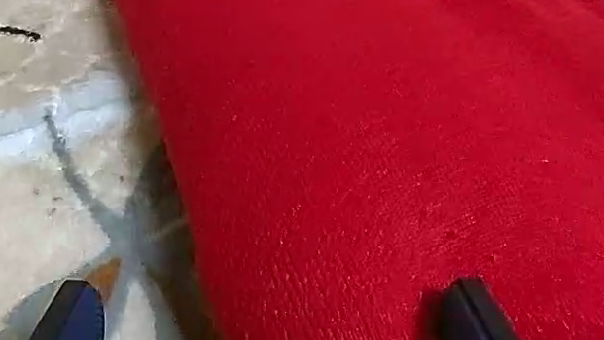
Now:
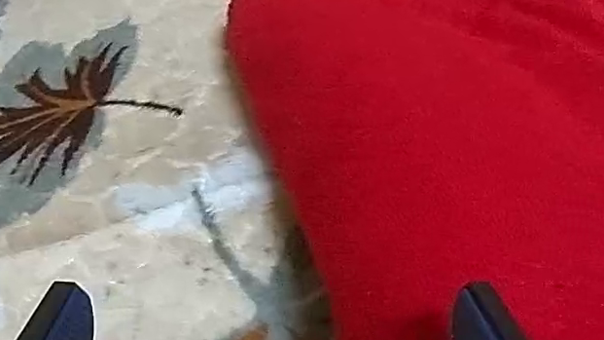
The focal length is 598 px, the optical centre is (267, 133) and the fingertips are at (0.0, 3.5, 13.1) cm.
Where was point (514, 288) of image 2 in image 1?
[408, 232]
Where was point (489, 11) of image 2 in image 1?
out of view
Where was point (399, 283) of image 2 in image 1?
[283, 221]
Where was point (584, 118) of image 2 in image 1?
[488, 54]
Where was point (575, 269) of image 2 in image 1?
[473, 215]
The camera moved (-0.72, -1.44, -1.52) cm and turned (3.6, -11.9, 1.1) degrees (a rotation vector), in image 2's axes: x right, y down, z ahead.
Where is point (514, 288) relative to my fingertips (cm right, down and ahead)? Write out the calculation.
In image 1: (408, 232)
Lens distortion: too large to triangulate
Depth by eye ≈ 13.6 cm
Right of the camera ≈ 6.1 cm
Down from the camera ≈ 3.9 cm
Offset = (right, down, depth) − fingertips = (6.1, 3.9, 13.6) − (0.0, 3.5, 13.1) = (6.1, 0.4, 0.5) cm
Between the fingers? no
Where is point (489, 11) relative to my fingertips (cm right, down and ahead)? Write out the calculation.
In image 1: out of view, so can't triangulate
Depth by eye ≈ 23.7 cm
Right of the camera ≈ 9.4 cm
Down from the camera ≈ -5.2 cm
Offset = (right, down, depth) − fingertips = (9.4, -5.2, 23.7) − (0.0, 3.5, 13.1) = (9.4, -8.7, 10.6) cm
Between the fingers? no
